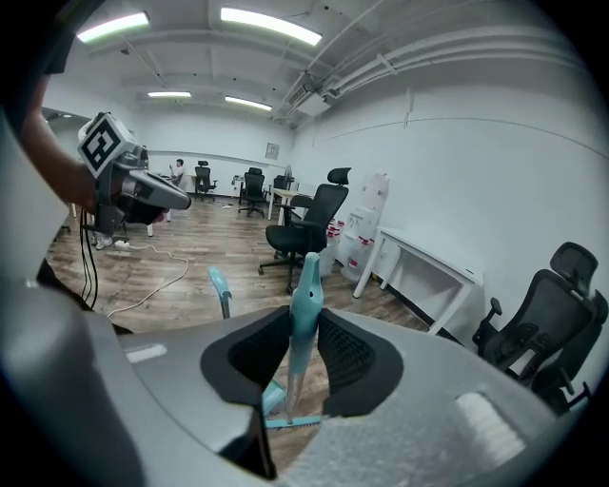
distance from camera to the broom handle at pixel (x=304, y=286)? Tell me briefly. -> Looking through the camera, the broom handle at pixel (x=304, y=286) is about 100 millimetres away.
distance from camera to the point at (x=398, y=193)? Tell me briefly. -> Looking through the camera, the point at (x=398, y=193) is about 1462 millimetres away.
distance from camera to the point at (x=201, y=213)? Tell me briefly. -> Looking through the camera, the point at (x=201, y=213) is about 2590 millimetres away.
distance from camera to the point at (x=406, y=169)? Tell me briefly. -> Looking through the camera, the point at (x=406, y=169) is about 1336 millimetres away.
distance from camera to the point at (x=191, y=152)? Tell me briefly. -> Looking through the camera, the point at (x=191, y=152) is about 3250 millimetres away.
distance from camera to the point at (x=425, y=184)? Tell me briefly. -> Looking through the camera, the point at (x=425, y=184) is about 1164 millimetres away.
